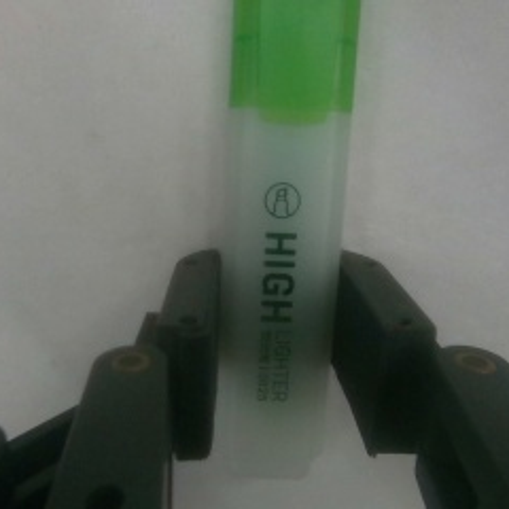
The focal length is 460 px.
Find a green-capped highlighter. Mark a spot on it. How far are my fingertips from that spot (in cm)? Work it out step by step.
Where the fingertips would meet: at (269, 281), depth ≈ 11.2 cm
Green-capped highlighter: at (293, 34), depth ≈ 7.5 cm
Forward = object depth - fingertip depth = 7.5 - 11.2 = -3.7 cm
Right of the fingertips ≈ 0.1 cm
Down from the fingertips ≈ -4.2 cm
Straight-line distance = √(forward² + right² + down²) = √((-3.7)² + 0.1² + (-4.2)²) = 5.6 cm
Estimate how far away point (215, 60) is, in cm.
10.1
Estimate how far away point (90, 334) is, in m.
0.116
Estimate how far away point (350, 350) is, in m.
0.083
